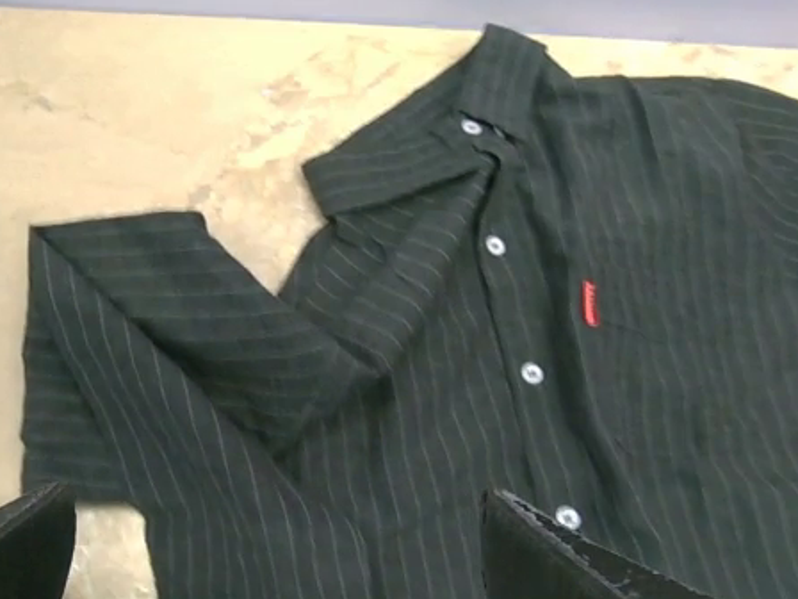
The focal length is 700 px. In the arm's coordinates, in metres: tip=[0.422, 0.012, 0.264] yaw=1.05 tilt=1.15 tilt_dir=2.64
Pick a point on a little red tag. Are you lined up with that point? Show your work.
Little red tag: pixel (588, 284)
Where the gripper would land if it went straight down: (305, 565)
Error right in the image ≈ 0.165 m
Error up in the image ≈ 0.159 m
Image right, in the arm's axes = (cos(yaw), sin(yaw)) = (cos(1.05), sin(1.05)) = (0.498, 0.867)
Image up, in the arm's axes = (-sin(yaw), cos(yaw)) = (-0.867, 0.498)
Move = error right * image right + error up * image up = 0.165 * (0.498, 0.867) + 0.159 * (-0.867, 0.498) = (-0.056, 0.222) m
Goal = tip + move = (0.422, 0.012) + (-0.056, 0.222) = (0.366, 0.234) m
Length of the move = sqrt((-0.056)^2 + 0.222^2) = 0.229 m
Lined up (within 0.02 m)? 0.229 >= 0.02, so no
